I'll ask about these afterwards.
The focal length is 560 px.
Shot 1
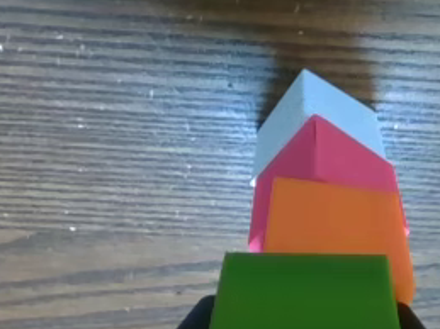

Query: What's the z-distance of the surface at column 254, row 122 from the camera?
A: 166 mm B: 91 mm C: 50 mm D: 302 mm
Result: A
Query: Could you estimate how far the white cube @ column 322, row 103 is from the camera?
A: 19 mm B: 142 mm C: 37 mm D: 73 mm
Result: B
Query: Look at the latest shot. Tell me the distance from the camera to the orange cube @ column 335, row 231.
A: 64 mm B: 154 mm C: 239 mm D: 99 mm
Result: D
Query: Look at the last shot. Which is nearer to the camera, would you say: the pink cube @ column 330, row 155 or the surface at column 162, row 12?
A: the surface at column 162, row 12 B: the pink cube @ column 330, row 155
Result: B
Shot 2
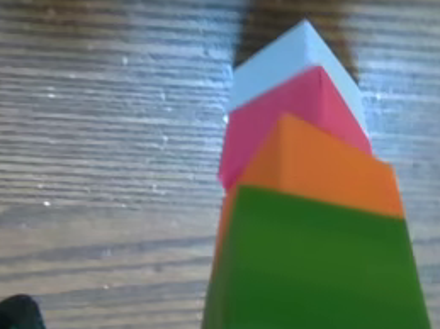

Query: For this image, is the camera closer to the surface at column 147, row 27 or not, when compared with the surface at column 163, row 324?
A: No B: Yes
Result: B
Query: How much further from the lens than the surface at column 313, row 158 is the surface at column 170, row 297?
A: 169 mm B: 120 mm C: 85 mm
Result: B
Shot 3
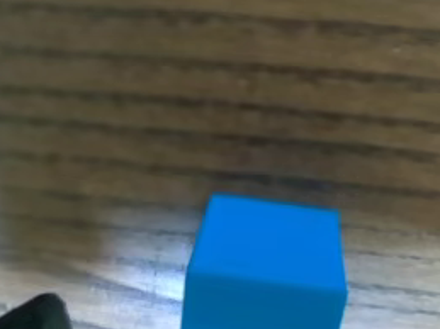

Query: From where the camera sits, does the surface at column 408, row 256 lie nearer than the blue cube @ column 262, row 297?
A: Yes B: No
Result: B
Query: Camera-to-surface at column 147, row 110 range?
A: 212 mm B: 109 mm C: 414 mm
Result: B
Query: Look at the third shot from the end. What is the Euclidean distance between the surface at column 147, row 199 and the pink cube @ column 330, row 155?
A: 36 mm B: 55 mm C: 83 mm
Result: C
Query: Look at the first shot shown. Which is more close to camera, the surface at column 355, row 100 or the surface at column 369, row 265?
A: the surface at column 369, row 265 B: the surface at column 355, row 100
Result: A
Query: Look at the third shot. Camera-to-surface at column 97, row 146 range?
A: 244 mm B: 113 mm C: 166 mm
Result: B
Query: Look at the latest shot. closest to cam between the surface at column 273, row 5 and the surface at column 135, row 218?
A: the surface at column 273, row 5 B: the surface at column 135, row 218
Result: A
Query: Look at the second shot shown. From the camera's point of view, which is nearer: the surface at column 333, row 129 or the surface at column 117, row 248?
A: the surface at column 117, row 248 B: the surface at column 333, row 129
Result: B
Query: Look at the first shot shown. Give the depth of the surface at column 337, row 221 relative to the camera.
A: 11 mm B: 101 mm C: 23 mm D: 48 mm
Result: B
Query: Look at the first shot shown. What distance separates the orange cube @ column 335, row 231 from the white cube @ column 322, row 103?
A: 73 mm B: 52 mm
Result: B
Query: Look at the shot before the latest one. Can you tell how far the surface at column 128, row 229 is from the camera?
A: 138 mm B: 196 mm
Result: B
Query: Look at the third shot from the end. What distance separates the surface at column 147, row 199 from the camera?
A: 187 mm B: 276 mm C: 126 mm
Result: A
